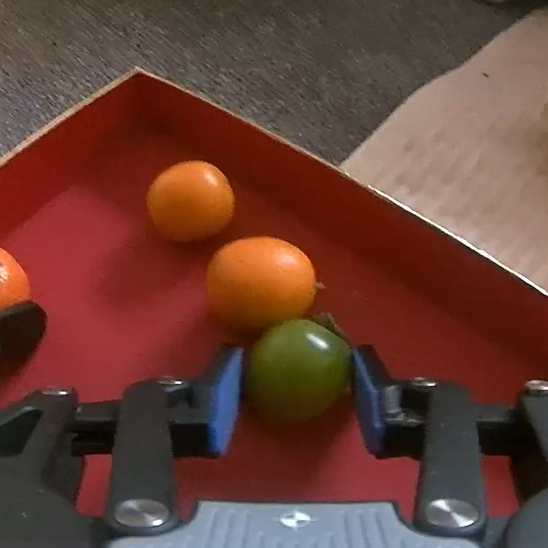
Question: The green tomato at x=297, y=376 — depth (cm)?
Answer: 14.9

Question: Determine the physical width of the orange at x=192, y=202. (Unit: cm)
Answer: 3.3

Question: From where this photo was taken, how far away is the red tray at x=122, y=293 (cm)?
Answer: 18.8

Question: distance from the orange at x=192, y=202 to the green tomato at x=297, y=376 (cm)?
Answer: 7.5

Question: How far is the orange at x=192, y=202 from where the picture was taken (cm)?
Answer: 18.6

